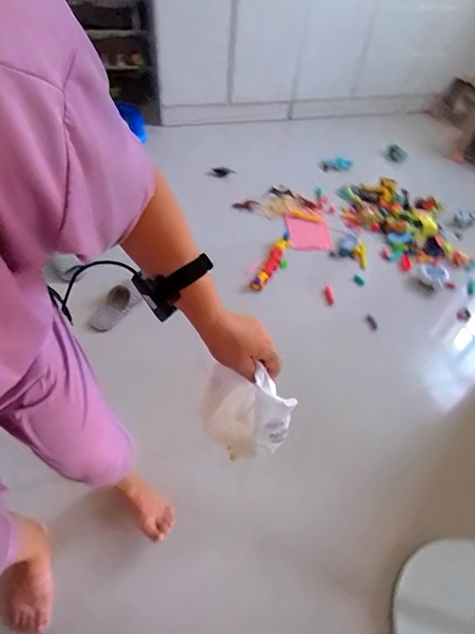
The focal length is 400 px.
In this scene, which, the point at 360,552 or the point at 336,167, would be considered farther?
the point at 336,167

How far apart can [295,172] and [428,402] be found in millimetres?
1302

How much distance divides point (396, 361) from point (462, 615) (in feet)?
2.33

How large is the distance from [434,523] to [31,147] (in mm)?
1345

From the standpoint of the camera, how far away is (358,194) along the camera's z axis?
1.93 meters

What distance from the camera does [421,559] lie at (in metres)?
0.97

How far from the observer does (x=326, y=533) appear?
3.813ft

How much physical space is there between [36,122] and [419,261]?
167.0cm

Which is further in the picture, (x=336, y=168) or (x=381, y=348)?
(x=336, y=168)

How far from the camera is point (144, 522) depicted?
2.966 feet

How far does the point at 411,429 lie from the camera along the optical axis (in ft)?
4.29

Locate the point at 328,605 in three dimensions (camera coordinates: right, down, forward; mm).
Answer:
(236, 746, 1032)

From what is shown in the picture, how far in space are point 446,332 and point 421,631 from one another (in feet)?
3.08

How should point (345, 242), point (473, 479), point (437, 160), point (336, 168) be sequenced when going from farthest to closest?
1. point (437, 160)
2. point (336, 168)
3. point (345, 242)
4. point (473, 479)

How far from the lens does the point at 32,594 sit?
82.4 centimetres

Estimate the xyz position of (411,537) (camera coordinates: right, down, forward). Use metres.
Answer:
(0.502, 0.633, 1.151)

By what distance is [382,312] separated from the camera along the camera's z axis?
1.49 metres

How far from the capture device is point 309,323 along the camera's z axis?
58.34 inches

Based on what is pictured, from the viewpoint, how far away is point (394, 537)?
1.15 metres

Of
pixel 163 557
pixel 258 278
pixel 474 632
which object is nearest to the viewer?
pixel 474 632

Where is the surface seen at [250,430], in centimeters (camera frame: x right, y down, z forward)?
(1.8, 15.9, 56.0)

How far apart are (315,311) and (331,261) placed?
0.777 feet

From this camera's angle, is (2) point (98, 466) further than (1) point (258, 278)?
No
